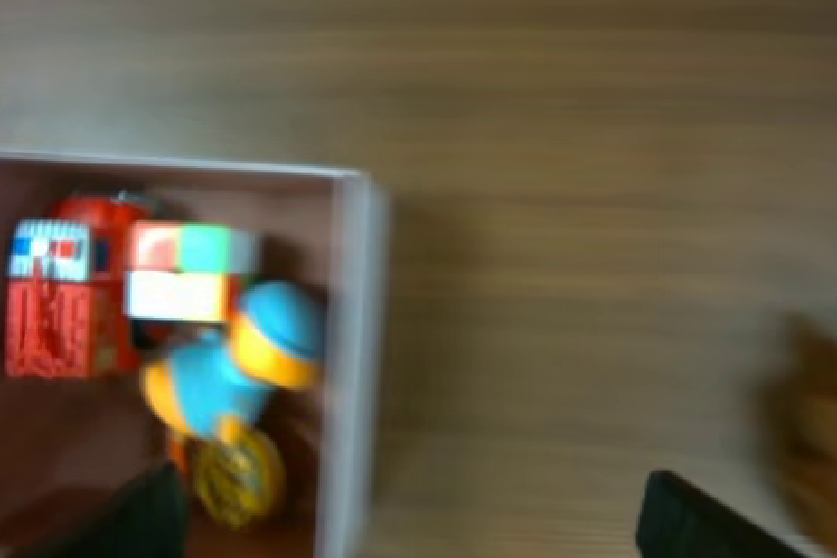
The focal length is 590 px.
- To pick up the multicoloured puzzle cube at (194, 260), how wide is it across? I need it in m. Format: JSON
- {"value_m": 0.058}
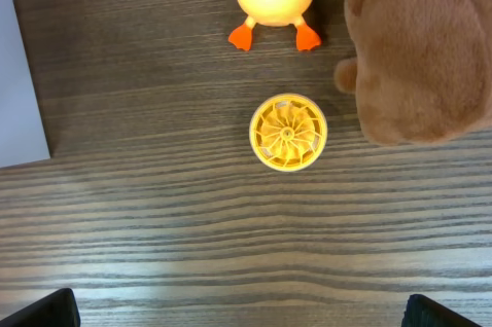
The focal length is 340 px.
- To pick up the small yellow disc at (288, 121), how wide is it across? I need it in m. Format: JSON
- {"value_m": 0.050}
